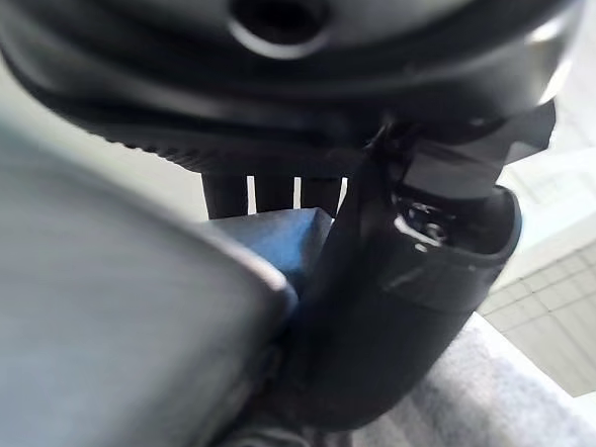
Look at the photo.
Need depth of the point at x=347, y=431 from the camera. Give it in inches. 3.1 inches
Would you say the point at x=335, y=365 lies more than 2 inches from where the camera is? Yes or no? yes
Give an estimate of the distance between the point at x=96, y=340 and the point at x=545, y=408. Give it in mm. 157 millimeters
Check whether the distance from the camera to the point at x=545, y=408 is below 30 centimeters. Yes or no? yes
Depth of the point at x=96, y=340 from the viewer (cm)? 8.4 centimeters
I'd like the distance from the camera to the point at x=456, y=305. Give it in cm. 5.9 centimeters
